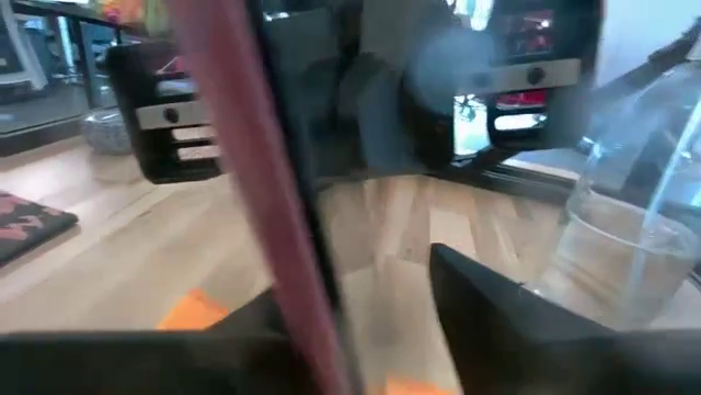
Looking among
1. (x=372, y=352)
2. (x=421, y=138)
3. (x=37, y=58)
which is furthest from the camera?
(x=37, y=58)

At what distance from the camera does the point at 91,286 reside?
0.24 meters

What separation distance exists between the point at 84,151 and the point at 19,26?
2338mm

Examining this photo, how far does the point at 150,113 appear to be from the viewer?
0.501 feet

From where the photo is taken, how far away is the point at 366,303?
0.28m

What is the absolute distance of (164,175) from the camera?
0.16 metres

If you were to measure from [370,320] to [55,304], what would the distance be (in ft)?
0.69

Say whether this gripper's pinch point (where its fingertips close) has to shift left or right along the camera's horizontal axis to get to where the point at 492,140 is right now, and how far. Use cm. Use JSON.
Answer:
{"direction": "right", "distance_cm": 5.0}

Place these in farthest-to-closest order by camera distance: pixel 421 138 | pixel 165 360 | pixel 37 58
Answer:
pixel 37 58
pixel 421 138
pixel 165 360

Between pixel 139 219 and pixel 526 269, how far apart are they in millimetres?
378

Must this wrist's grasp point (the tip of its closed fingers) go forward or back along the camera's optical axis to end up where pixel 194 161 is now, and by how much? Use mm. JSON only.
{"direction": "forward", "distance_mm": 59}

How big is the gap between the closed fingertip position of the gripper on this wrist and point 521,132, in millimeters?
89

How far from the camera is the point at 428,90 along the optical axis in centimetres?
12.7

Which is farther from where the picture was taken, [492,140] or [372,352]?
[372,352]

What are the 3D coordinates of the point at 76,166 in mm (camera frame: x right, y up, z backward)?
(-310, 39, -392)

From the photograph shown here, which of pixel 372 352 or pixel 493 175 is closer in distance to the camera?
pixel 372 352

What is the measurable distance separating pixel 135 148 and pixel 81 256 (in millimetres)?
175

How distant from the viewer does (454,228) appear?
41.4 centimetres

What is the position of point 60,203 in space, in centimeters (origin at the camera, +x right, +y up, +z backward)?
(-27.2, -0.2, -32.6)

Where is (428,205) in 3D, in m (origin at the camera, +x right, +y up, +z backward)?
(0.098, -0.006, -0.462)

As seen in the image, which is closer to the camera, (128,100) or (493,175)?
(128,100)

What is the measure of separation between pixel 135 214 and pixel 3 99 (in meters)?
2.55

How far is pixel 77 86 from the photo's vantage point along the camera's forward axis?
2.89 meters

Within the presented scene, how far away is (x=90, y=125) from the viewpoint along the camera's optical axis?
1.362 ft

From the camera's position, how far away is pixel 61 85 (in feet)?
9.02

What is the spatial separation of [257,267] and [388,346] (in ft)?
0.41

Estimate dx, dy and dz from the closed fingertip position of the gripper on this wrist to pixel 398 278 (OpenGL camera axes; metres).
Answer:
(0.029, -0.048, -0.202)
